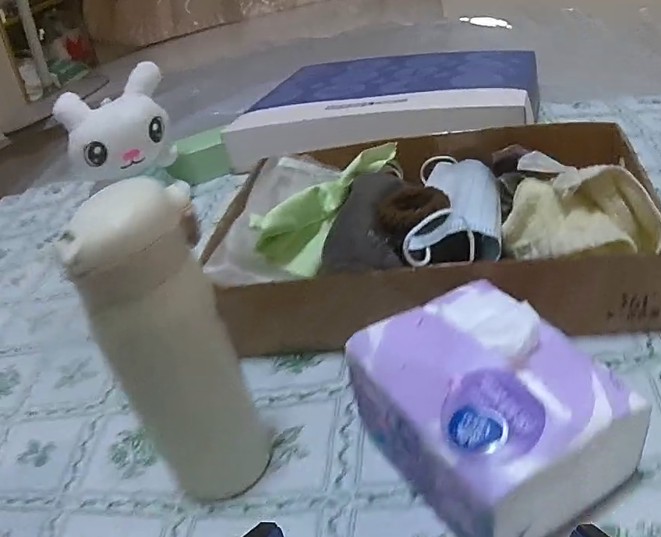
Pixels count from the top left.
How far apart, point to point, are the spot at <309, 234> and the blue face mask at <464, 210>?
It comes to 4.8 inches.
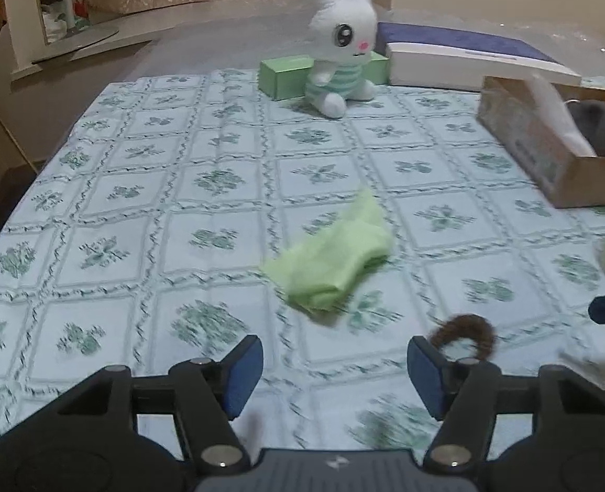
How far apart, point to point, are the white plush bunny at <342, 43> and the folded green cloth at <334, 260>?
It comes to 12.1 inches.
